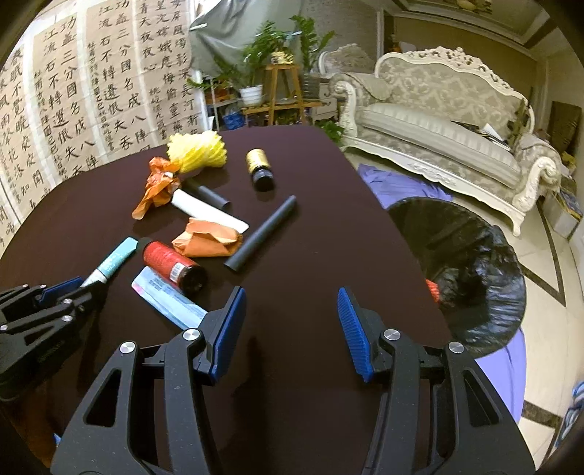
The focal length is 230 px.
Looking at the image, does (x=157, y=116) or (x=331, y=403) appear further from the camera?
(x=157, y=116)

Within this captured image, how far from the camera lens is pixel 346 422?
8.3 centimetres

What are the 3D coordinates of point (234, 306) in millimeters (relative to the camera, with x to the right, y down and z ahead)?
(-27, 32, 97)

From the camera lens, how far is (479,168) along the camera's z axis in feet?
3.342

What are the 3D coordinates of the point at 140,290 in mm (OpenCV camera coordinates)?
(-117, 41, 140)

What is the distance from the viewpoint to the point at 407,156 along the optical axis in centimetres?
138.5

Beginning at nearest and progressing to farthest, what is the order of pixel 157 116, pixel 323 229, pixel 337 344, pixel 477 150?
pixel 337 344, pixel 323 229, pixel 157 116, pixel 477 150

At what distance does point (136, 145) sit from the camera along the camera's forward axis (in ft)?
2.916

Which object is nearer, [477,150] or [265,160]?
[265,160]

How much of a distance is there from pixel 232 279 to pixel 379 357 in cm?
11.2

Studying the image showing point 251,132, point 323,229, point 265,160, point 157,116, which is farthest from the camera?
point 157,116

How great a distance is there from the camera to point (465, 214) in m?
0.312

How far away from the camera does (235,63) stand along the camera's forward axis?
3.467ft

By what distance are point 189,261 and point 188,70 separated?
50.33 inches

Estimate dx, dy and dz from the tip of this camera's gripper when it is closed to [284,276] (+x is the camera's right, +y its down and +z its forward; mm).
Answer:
(-7, -9, 24)

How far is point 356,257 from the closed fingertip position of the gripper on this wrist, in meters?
0.061

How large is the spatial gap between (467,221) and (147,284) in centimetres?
45.6

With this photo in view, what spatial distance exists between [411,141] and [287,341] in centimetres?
159.8

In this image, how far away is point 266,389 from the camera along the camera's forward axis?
0.098 m

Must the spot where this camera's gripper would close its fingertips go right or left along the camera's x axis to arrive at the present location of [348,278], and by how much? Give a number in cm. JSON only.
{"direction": "right", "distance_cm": 3.7}

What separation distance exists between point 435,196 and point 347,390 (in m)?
1.548

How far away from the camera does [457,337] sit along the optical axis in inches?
7.84

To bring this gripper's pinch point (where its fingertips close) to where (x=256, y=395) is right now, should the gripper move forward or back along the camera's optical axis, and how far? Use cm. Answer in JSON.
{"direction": "back", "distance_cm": 3.4}

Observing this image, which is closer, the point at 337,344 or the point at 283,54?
the point at 337,344

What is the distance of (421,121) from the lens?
118.4cm

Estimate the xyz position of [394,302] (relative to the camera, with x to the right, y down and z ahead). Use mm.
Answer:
(67, 44, 134)

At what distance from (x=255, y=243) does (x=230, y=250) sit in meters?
0.019
